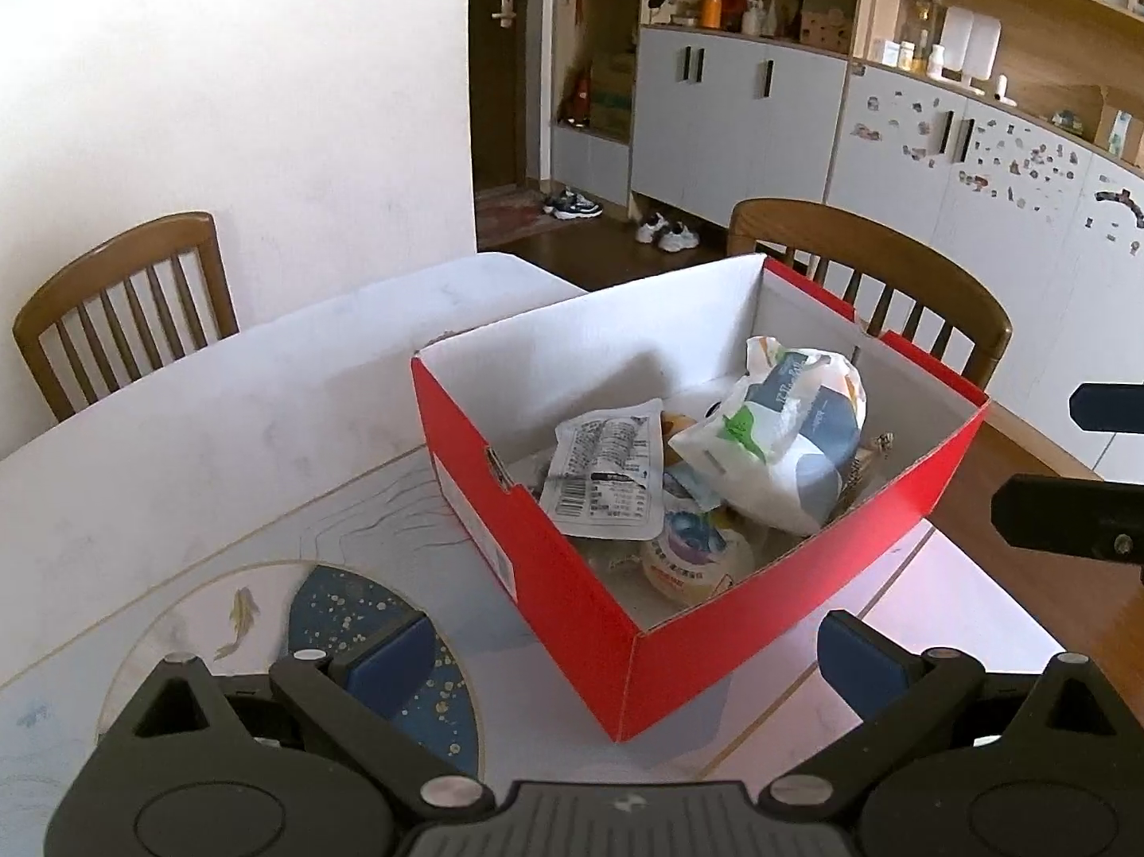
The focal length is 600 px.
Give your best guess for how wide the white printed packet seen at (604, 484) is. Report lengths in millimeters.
63 millimeters
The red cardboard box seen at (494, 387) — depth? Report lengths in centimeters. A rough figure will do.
35 centimeters
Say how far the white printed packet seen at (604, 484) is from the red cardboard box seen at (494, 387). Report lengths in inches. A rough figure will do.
4 inches
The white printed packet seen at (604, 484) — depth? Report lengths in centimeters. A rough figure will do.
32 centimeters
